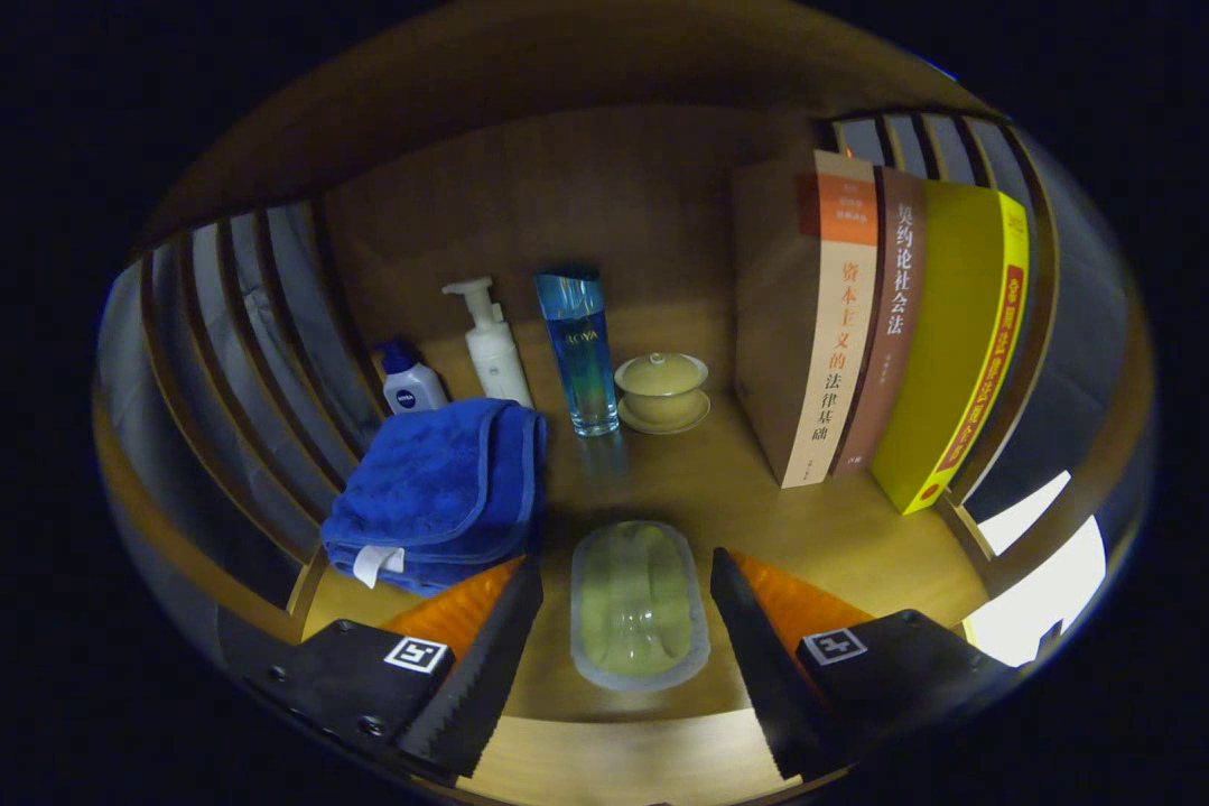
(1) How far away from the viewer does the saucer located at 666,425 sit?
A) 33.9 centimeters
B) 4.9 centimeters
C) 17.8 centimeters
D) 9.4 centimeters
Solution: A
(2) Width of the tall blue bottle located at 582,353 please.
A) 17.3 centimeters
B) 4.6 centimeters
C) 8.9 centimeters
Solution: B
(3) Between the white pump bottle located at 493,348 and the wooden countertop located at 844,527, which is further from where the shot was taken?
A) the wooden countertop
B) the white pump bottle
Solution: B
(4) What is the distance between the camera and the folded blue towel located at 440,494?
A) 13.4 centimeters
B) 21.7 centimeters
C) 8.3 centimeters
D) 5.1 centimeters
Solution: B
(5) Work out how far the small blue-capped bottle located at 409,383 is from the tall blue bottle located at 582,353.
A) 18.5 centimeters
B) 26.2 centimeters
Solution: A
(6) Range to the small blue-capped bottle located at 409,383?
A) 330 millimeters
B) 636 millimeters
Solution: A
